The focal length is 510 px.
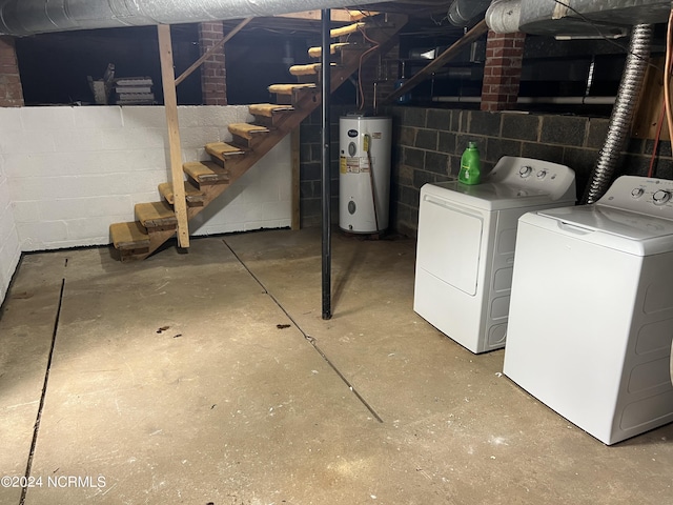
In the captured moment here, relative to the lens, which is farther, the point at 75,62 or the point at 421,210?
the point at 75,62

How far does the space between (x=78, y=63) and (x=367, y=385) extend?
4976 mm

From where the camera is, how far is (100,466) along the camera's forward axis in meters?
1.93

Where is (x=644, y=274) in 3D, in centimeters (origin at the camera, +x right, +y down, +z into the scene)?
(113, 8, 186)

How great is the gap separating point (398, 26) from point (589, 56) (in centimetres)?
215

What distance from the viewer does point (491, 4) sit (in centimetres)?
306

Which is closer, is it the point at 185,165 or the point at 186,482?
the point at 186,482

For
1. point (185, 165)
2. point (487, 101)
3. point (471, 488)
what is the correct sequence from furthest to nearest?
point (185, 165)
point (487, 101)
point (471, 488)

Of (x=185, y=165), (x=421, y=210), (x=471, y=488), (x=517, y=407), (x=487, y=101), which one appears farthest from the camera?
(x=185, y=165)

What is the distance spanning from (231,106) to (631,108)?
3.41 metres

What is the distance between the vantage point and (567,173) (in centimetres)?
276

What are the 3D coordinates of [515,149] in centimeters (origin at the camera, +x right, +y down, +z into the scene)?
(126, -72, 354)

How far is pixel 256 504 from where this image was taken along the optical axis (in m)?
1.75

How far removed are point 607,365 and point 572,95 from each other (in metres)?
4.34

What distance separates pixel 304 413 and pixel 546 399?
1111mm

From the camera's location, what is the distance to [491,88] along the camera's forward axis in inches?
150

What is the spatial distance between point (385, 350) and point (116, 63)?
15.4 ft

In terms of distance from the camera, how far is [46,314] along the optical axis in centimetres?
324

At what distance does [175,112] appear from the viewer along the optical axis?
13.0 feet

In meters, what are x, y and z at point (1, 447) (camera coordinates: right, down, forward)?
(-1.34, 0.78, 2.03)

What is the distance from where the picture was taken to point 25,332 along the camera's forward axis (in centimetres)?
298

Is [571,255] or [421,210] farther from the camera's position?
[421,210]

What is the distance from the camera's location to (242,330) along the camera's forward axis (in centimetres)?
303
